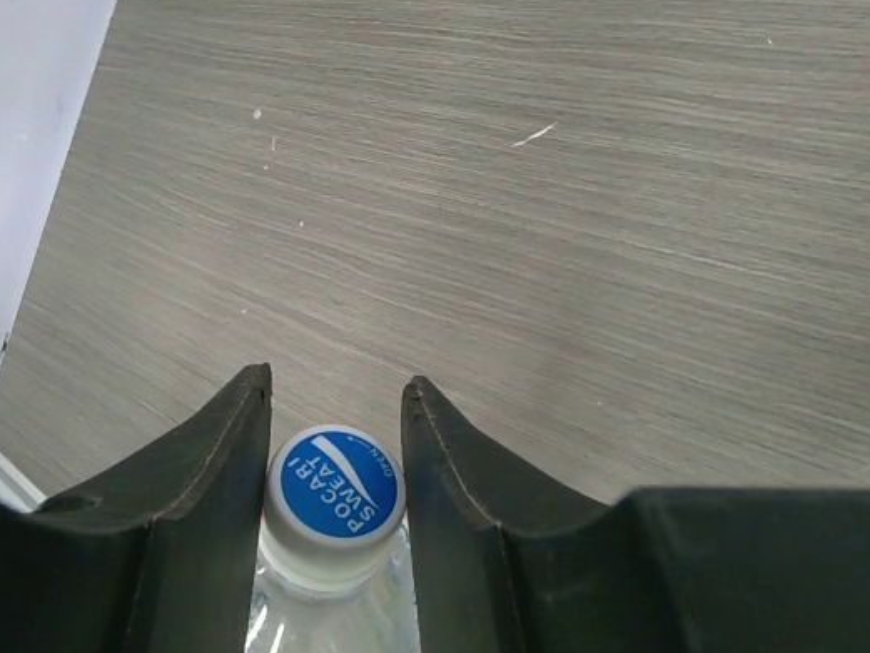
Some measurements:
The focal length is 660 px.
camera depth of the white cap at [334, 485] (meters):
0.129
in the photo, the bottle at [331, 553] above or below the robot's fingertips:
below
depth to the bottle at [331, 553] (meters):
0.123
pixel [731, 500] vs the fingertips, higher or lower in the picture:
lower
